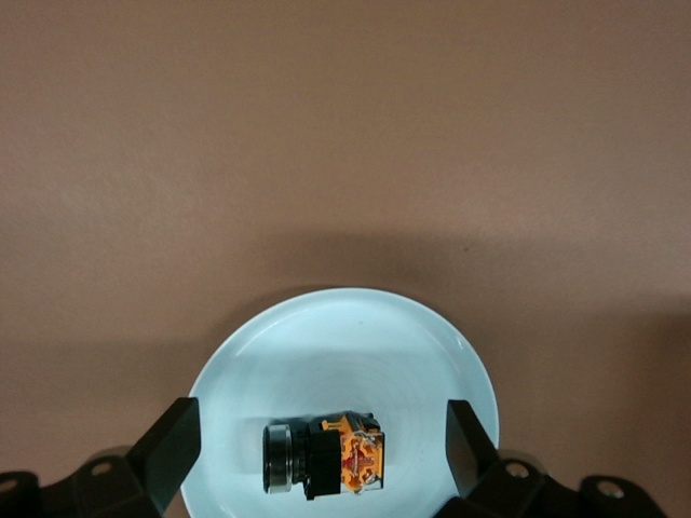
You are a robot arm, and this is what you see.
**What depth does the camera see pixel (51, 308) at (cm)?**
Around 22.5 cm.

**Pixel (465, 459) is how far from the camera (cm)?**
12.4 cm.

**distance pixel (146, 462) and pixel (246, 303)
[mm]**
Somewhere around 131 mm.

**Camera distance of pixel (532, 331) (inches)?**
Approximately 10.7 in.

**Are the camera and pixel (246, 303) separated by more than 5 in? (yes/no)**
Yes

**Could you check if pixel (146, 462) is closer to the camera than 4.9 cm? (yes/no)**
No

